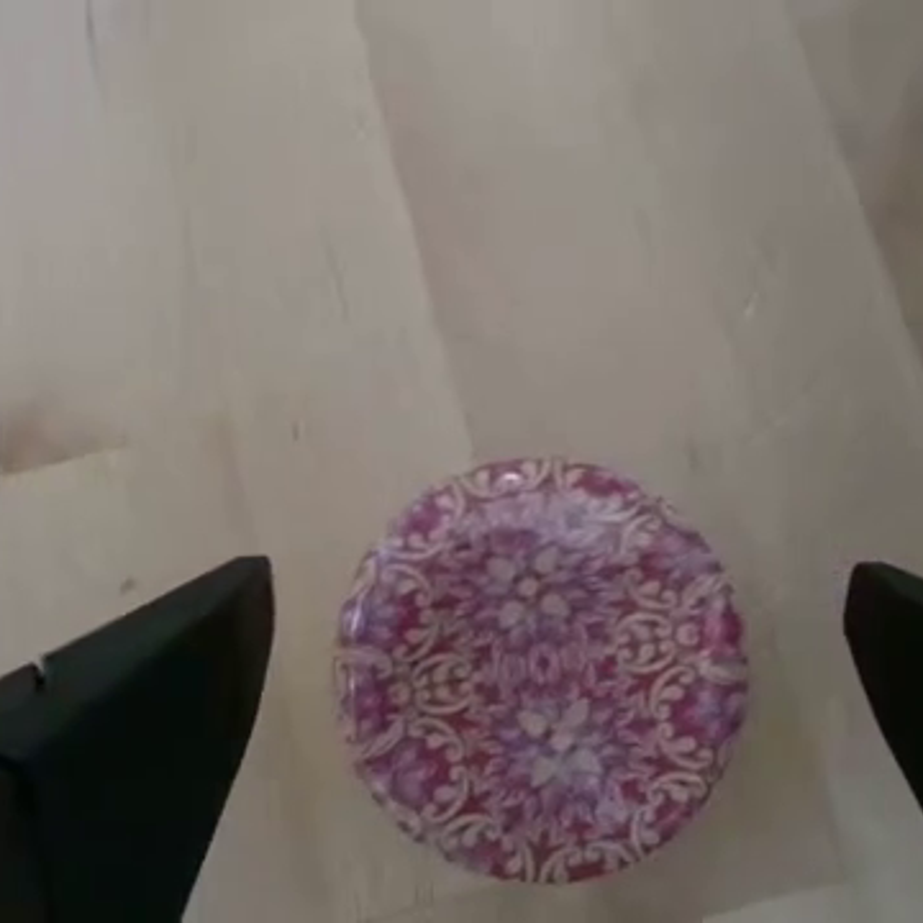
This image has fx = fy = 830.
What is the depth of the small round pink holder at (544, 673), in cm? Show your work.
Physical size ~ 6.1 cm
Edges: (337, 671), (747, 671)
Size in pixels = 747 - 337 = 410 px
Distance = focal length * physical size / size in pixels = 830 * 6.1 / 410 = 12.3 cm
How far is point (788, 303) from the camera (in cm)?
17.3
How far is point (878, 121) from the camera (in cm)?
18.0
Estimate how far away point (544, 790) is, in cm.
12.0
